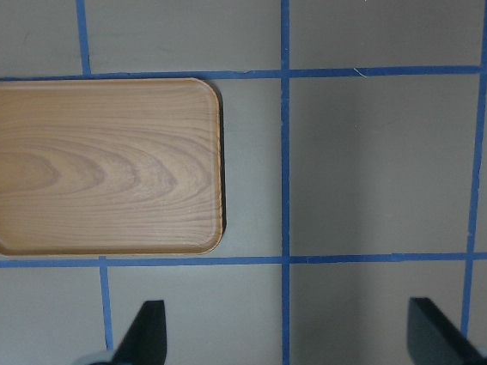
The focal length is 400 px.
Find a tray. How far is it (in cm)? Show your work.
Pixel: (94, 167)
Edges: (98, 81), (100, 253)
Size in the image = √((100 − 98)² + (253 − 81)²) = 172 px
Actual size ≈ 22.3 cm
Distance from the camera = focal length × actual size ÷ size in the image = 400 × 22.3 ÷ 172 = 51.9 cm
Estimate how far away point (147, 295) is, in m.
0.536
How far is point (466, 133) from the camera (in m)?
0.498
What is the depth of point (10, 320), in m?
0.543
